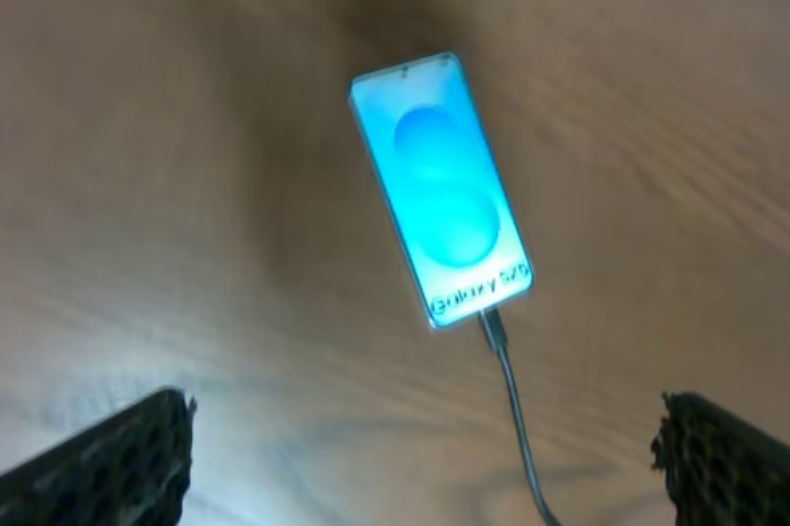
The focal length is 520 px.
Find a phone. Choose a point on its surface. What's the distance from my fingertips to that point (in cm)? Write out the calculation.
Where the fingertips would meet: pixel (421, 422), depth ≈ 9.5 cm
Phone: pixel (447, 204), depth ≈ 29.1 cm
Ahead = object depth − fingertip depth = 29.1 − 9.5 = 19.6 cm
Right of the fingertips ≈ 1.3 cm
Down from the fingertips ≈ -5.3 cm
Straight-line distance = √(ahead² + right² + down²) = √(19.6² + 1.3² + (-5.3)²) = 20.3 cm
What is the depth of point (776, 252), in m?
0.386
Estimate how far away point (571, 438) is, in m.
0.321
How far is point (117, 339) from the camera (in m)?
0.245
